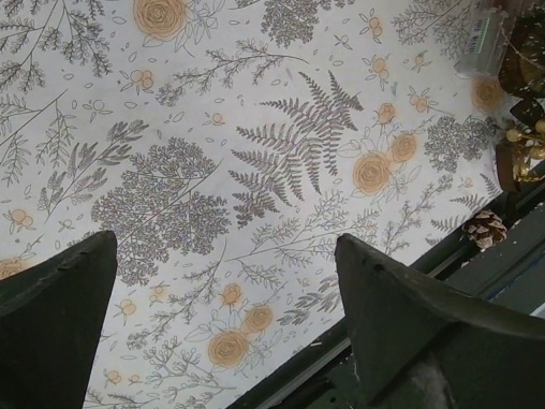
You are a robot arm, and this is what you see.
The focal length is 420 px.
Q1. Cropping in from just one edge, from which edge, bottom or top, would the gold ball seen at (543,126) survive longer than the pine cone?
A1. bottom

Q2. Which has less clearance from the photo's bottom edge, the gold ball or the pine cone?
A2. the pine cone

